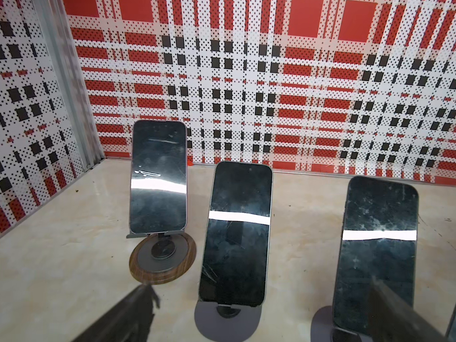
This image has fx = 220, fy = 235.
Q1. In the frame, is the grey round-based stand at [227, 326] right or left of the jaws?
A1. left

Q2. would sliding the phone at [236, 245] to the right take it further from the gripper? (Y/N)
A2. N

Q3. Would going 4 inches forward leave the gripper's fingertips short of the phone? (Y/N)
A3. Y

Q4. Hey, if I want the gripper to line up with the grey round-based stand at [227, 326], should it head down or up in the picture?
A4. down

